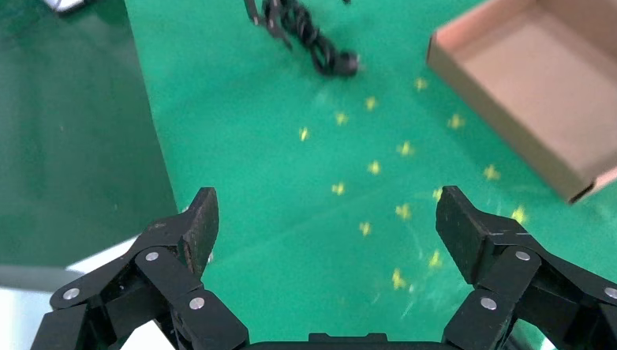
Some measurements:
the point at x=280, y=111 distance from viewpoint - 428 mm
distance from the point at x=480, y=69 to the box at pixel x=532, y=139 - 115 mm
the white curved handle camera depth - Not in view
